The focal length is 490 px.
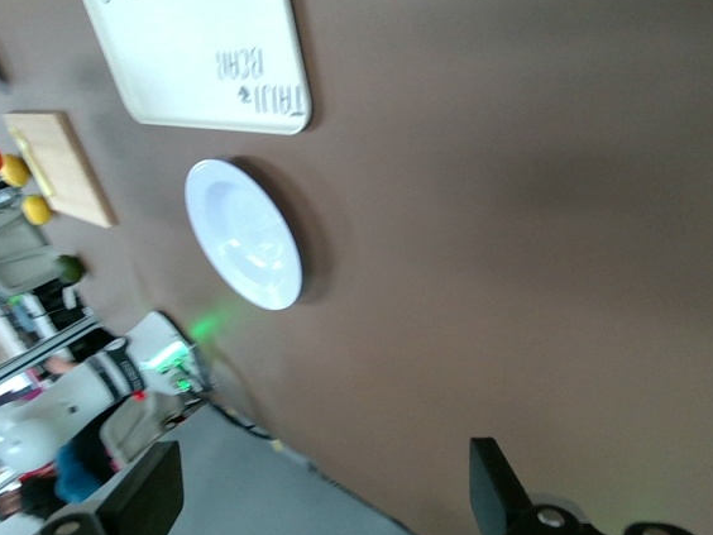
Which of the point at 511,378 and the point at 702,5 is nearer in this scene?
the point at 702,5

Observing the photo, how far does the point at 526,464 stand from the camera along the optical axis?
54.9 centimetres

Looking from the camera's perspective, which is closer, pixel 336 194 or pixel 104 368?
pixel 336 194

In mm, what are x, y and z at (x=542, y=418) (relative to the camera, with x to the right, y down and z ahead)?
(190, 154, 496)

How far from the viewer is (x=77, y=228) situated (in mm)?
1244

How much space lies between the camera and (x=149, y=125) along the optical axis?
727 mm

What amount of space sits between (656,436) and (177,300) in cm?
88.1

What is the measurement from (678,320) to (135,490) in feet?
1.237

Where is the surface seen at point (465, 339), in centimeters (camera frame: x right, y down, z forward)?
(11.5, 7.6, 51.3)

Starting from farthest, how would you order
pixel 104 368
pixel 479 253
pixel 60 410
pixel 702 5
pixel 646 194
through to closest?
1. pixel 104 368
2. pixel 60 410
3. pixel 479 253
4. pixel 646 194
5. pixel 702 5

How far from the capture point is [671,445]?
1.353ft

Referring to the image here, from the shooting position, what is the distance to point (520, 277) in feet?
1.412

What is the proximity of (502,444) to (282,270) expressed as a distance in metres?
0.344

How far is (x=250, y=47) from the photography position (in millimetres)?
503

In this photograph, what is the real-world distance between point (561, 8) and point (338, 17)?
192mm

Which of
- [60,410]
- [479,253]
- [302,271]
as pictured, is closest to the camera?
[479,253]

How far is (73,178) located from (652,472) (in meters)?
1.102

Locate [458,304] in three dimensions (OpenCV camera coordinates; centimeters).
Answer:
(10.3, 3.7, 49.5)

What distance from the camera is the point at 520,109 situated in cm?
35.7

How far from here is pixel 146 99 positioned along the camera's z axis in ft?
2.243

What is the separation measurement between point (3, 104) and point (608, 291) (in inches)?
52.34

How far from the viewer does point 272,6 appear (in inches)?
18.02

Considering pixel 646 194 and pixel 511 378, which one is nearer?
pixel 646 194
